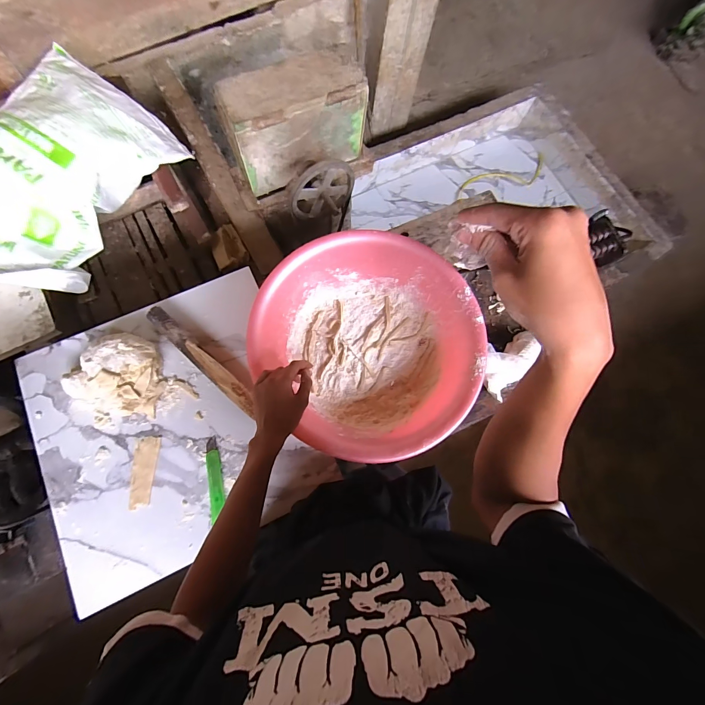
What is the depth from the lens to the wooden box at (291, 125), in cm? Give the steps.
Edges: (229, 143), (368, 90)
Actual size parallel to the image plane ≈ 39.4 cm
Size in the image = √((368 − 229)² + (143 − 90)²) = 149 px
Focal length ≈ 330 px
Distance = focal length × actual size ÷ size in the image = 330 × 39.4 ÷ 149 = 87.3 cm
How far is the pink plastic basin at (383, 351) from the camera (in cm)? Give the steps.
Edges: (246, 346), (486, 346)
Actual size parallel to the image plane ≈ 45.8 cm
Size in the image = 486 − 246 = 240 px
Distance = focal length × actual size ÷ size in the image = 330 × 45.8 ÷ 240 = 63.0 cm
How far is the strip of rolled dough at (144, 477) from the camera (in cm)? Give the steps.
Edges: (149, 436), (135, 510)
Actual size parallel to the image plane ≈ 13.7 cm
Size in the image = √((149 − 135)² + (510 − 436)²) = 75 px
Distance = focal length × actual size ÷ size in the image = 330 × 13.7 ÷ 75 = 60.3 cm
